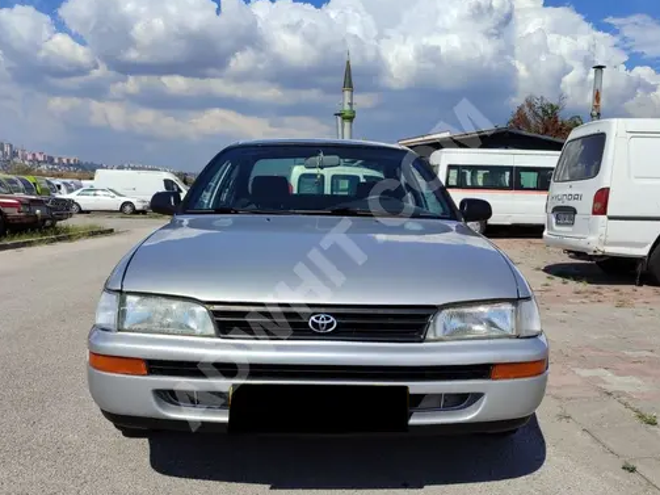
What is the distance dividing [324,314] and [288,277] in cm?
21

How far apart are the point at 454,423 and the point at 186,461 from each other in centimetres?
127

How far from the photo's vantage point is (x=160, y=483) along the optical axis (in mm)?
2733

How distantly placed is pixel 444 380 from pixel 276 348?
633mm

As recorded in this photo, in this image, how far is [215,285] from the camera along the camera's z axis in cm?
248

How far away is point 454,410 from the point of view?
246 centimetres

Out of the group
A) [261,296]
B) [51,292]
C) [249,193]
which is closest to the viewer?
[261,296]

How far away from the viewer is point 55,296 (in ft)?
24.6

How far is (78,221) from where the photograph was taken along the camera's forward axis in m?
24.7

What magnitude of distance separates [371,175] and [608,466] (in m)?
2.10

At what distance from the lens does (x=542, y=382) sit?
2.56 m

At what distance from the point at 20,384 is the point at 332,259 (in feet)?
8.29

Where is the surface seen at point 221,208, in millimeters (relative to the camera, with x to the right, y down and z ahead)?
(-622, -224, 3725)

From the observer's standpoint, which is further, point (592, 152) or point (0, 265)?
point (0, 265)

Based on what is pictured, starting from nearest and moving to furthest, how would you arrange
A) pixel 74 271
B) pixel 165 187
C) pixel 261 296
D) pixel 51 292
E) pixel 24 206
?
pixel 261 296 → pixel 51 292 → pixel 74 271 → pixel 24 206 → pixel 165 187

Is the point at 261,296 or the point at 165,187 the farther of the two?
the point at 165,187

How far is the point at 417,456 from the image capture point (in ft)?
10.00

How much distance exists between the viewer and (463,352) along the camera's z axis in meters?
2.40

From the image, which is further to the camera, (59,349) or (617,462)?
(59,349)

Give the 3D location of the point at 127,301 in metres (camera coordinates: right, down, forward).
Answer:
(-0.79, 0.21, 2.54)

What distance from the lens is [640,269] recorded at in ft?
28.8

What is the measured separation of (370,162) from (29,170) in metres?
79.1

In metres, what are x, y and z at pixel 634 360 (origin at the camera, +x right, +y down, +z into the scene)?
(2.31, 0.86, 4.88)
